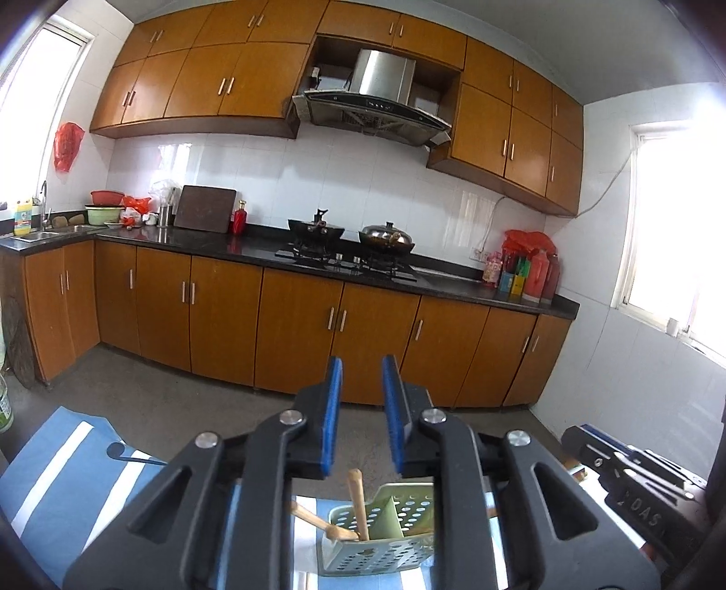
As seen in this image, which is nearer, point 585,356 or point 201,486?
point 201,486

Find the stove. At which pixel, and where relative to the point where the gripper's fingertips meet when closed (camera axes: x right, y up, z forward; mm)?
[345, 260], offset (-87, 222, 1334)

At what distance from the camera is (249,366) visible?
1.360 meters

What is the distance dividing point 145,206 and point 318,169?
129.6 centimetres

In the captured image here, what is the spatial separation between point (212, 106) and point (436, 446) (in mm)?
1771

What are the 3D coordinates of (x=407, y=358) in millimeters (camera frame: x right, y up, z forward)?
(241, -328, 1440)

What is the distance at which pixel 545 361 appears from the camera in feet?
5.167

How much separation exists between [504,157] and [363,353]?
4.701 ft

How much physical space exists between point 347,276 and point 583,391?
1.656 m

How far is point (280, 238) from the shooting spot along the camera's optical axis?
1.728 meters

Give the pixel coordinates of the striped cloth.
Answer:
(68, 477)

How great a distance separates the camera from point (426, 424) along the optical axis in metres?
0.071

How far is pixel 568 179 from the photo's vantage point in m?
1.468

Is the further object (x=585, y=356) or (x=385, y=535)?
(x=585, y=356)

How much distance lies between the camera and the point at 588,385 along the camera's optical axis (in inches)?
49.89

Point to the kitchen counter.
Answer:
(254, 247)

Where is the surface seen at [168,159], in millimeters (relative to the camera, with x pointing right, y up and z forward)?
(-1430, 1011, 1500)

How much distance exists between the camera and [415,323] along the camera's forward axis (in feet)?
4.548

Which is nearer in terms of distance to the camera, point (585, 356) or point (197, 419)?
point (197, 419)

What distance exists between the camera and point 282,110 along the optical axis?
120.4 centimetres
